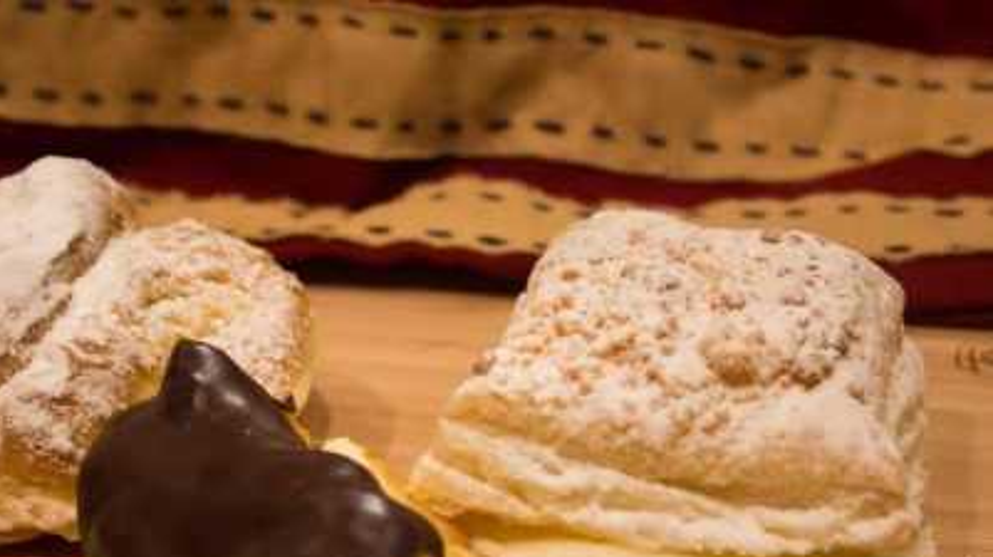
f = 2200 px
Say the depth of the pastry seen at <699, 439>.
(1) 37 cm
(2) 61 cm
Answer:
1
